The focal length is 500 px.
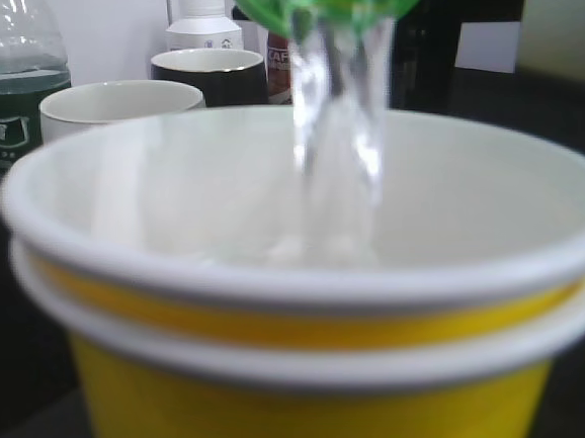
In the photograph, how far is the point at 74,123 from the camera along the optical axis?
0.221m

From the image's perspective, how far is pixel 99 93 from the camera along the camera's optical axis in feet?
0.904

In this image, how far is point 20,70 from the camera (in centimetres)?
29.4

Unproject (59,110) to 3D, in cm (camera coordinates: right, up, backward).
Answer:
(-11.7, 5.4, -24.9)

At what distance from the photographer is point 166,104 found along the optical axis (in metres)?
0.275

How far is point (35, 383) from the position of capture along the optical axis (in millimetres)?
186

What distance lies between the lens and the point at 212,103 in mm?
326

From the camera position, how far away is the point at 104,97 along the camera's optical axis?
0.277 metres

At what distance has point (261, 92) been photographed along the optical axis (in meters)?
0.357

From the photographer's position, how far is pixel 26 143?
11.84 inches
